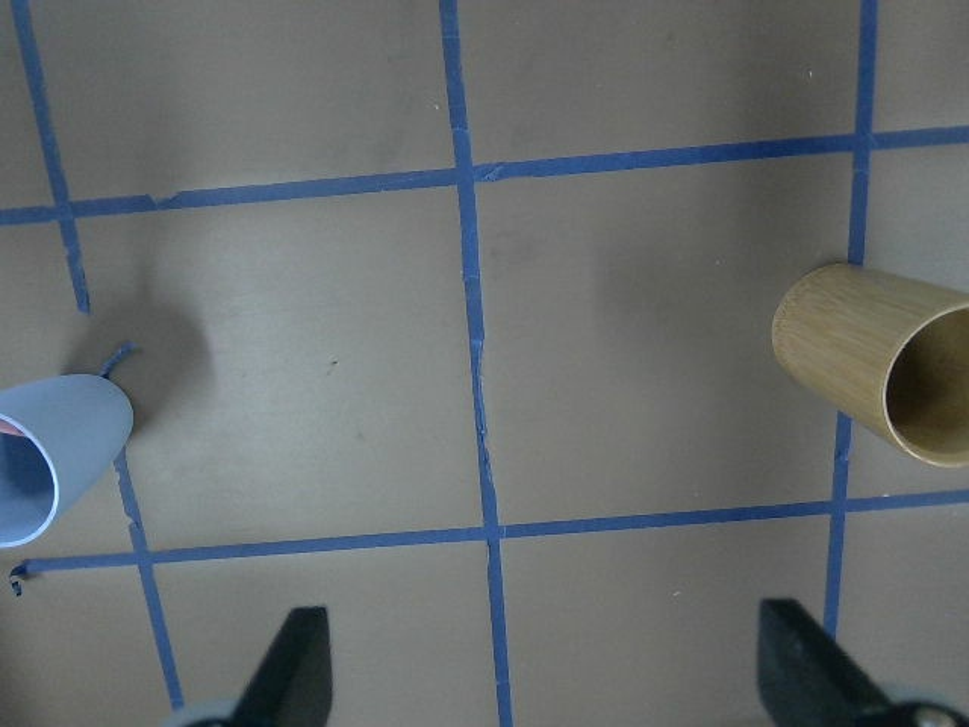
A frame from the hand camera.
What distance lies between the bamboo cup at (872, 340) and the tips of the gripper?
257 mm
